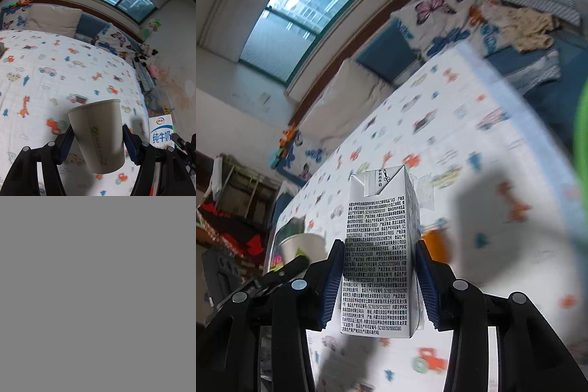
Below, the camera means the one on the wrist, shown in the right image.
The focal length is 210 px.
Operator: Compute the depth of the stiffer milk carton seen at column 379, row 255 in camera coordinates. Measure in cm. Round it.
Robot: Close to 11 cm.
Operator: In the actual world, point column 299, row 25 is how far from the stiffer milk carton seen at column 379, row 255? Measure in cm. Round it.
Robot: Best guess: 220 cm.
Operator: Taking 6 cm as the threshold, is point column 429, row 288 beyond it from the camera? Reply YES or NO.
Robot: YES
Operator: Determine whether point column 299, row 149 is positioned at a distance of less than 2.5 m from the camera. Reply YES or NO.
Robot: YES
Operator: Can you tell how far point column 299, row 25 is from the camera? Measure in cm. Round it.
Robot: That's 129 cm.
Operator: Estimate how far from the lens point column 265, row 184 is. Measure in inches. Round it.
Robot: Close to 76 in.
